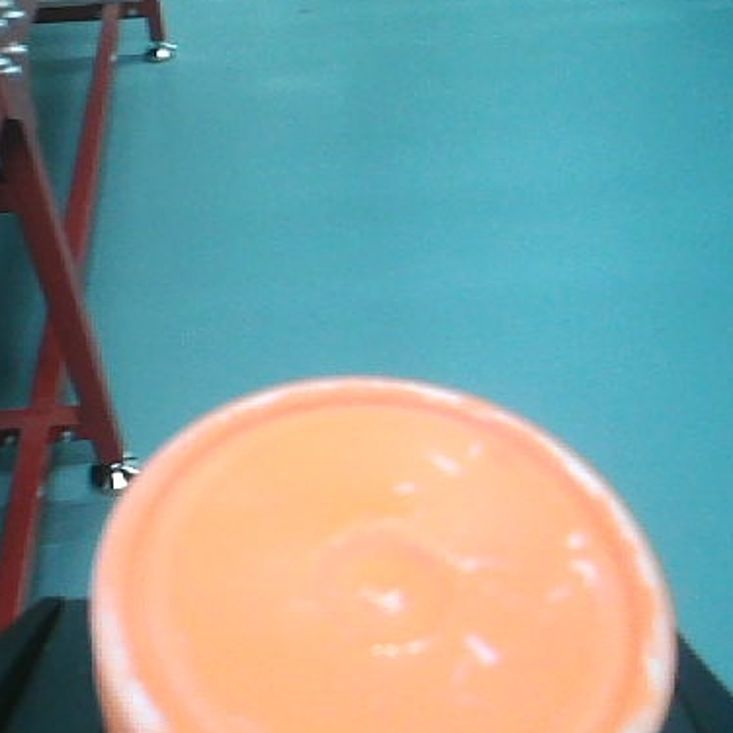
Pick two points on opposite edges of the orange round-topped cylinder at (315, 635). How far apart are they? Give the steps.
Physical span: about 5.2 cm
Opposite edges: (92, 635), (675, 635)
Apparent span = 675 - 92 = 583 px
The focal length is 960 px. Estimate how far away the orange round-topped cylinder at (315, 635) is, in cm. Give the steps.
Distance = focal length * physical span / apparent span = 960 * 5.2 / 583 = 8.6 cm
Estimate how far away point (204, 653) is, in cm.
8.3
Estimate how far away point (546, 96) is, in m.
2.19
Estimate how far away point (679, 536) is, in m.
1.35
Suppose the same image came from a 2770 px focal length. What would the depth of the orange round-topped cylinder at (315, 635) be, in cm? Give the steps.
Distance = focal length * physical span / apparent span = 2770 * 5.2 / 583 = 24.7 cm
